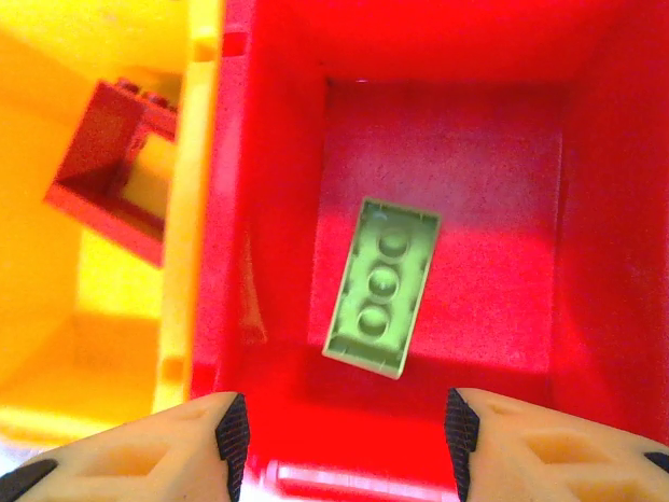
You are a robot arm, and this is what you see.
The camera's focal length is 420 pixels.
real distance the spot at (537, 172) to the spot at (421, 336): 8.0 cm
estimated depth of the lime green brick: 16.7 cm
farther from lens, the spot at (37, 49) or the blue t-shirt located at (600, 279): Not in frame
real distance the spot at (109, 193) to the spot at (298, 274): 10.7 cm
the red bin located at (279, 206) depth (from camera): 14.1 cm
